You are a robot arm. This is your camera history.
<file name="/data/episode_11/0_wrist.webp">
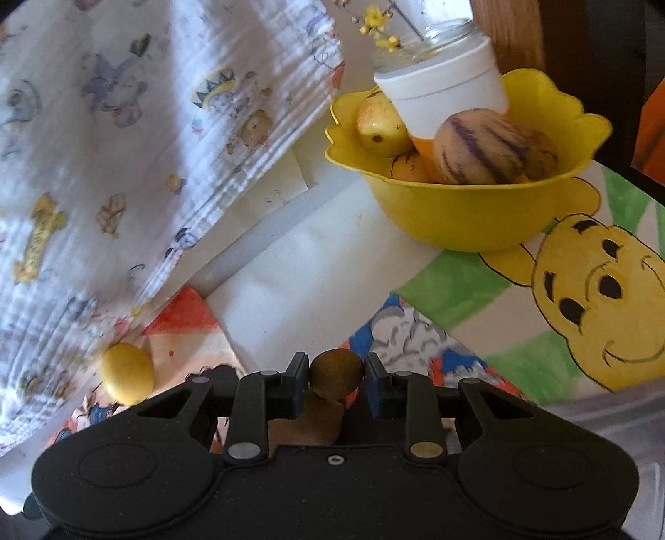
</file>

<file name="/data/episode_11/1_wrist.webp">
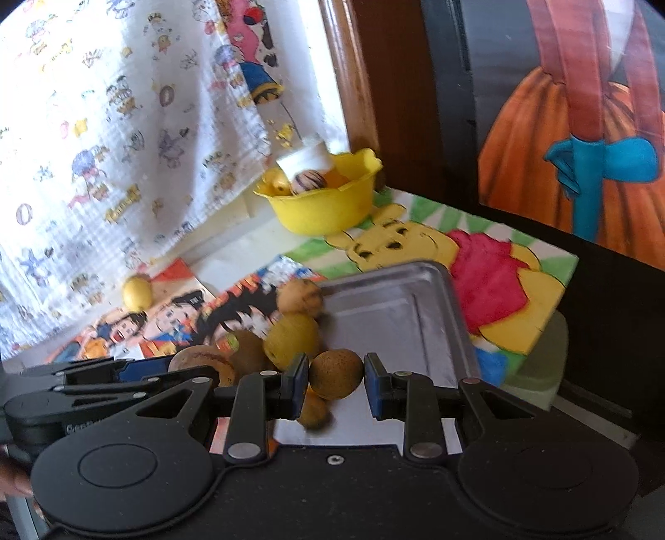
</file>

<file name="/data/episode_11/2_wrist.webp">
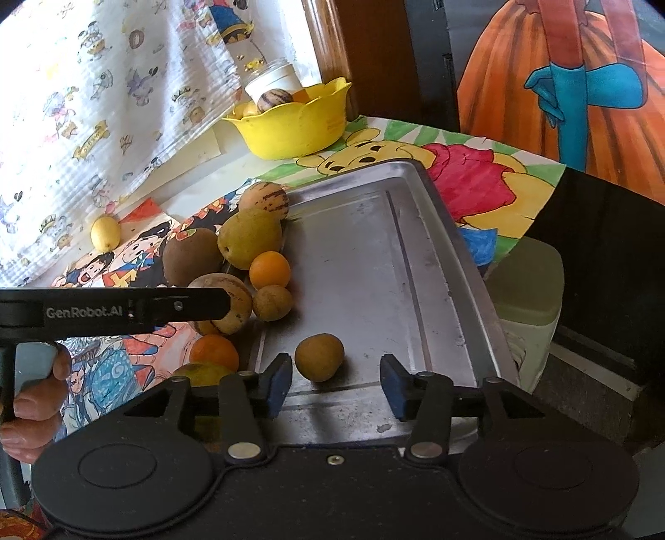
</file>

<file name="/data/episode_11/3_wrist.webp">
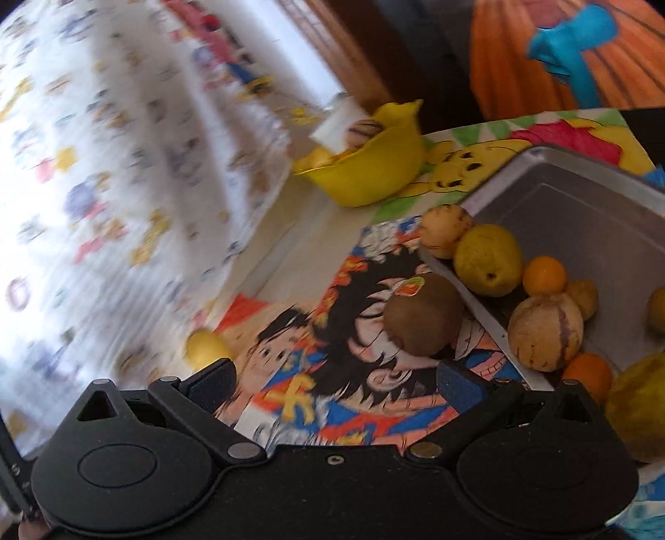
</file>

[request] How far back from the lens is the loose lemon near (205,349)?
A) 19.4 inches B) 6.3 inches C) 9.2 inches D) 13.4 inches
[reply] D
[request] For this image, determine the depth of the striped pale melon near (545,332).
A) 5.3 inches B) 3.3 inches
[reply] A
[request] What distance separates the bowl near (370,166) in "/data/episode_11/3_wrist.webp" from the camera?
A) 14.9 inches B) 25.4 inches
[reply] A
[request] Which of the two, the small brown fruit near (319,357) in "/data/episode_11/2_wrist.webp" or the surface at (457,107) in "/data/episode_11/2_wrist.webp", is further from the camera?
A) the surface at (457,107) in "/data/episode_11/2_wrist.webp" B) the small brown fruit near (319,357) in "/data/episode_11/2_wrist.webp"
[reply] A
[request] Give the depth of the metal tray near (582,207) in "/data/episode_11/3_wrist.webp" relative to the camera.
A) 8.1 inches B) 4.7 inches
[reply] A
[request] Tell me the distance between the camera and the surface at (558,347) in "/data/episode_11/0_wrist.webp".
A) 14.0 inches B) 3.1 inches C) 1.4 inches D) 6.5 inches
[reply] D
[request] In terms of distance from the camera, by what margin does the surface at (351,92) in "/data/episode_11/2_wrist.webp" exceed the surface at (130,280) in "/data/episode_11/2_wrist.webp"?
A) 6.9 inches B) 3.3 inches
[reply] A
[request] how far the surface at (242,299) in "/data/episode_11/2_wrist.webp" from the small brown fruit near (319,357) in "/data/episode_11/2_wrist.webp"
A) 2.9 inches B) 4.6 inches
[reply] A
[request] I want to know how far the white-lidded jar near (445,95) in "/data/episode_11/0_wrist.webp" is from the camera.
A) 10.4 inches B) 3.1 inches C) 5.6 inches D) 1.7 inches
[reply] C
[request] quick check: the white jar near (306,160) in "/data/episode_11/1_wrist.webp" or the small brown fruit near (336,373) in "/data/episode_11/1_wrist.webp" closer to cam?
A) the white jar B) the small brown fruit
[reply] B
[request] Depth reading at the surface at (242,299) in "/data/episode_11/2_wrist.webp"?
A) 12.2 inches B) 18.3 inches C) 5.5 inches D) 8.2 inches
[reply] D
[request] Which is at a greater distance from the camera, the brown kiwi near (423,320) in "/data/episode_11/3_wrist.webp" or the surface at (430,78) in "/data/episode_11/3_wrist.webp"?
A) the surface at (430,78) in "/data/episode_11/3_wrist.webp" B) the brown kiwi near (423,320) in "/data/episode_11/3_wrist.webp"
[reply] A
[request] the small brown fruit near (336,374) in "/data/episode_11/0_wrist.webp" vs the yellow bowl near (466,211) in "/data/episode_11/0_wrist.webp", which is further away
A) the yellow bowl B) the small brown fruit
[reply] A
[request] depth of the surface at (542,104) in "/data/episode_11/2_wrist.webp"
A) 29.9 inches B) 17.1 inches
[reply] B
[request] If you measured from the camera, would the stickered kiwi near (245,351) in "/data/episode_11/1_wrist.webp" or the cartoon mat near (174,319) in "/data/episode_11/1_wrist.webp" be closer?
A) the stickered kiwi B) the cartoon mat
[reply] A
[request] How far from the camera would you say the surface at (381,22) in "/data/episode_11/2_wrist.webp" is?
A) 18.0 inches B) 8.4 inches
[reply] A
